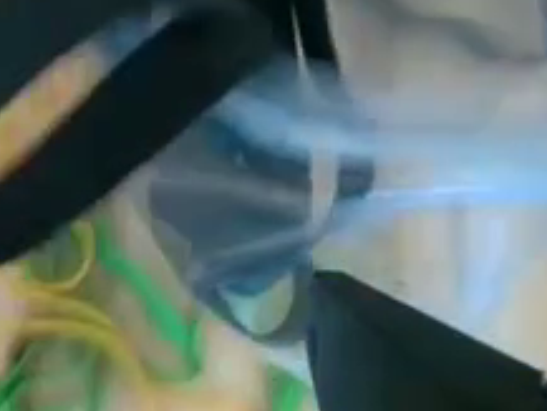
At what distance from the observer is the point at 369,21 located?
0.358 m

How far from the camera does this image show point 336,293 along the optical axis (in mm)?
105

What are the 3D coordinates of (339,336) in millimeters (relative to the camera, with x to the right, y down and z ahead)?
(7, 15, 101)

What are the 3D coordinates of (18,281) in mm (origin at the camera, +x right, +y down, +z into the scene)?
(-88, 27, 275)

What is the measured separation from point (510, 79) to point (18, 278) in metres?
0.231

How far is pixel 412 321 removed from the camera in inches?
3.82

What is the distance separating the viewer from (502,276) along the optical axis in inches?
14.56

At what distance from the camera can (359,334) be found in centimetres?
9.7

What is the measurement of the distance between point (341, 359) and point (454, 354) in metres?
0.016

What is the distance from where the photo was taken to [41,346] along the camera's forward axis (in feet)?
0.904

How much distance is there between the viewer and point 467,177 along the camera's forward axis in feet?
1.211

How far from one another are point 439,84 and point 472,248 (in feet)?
0.227

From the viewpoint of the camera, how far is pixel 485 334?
36.2 cm

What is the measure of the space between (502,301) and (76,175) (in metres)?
0.288

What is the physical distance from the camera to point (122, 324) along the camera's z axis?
29.0 cm

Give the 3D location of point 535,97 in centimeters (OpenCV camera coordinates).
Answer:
(10.9, -4.7, 39.1)
